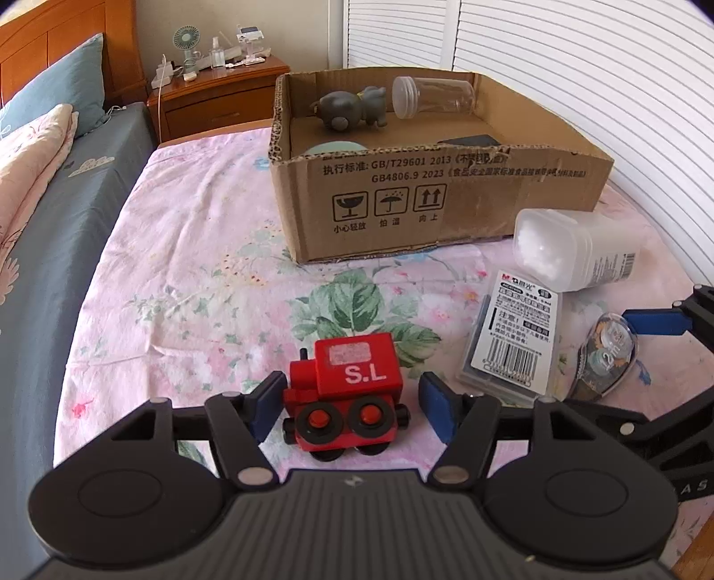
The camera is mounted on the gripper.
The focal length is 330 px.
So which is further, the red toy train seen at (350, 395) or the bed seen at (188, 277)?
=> bed
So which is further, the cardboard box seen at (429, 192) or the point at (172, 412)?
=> cardboard box seen at (429, 192)
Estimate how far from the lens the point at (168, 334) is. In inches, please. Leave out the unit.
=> 7.0
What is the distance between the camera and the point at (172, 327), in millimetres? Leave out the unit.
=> 182
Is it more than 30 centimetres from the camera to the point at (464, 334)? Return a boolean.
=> false
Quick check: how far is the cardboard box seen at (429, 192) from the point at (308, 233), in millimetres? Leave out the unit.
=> 75
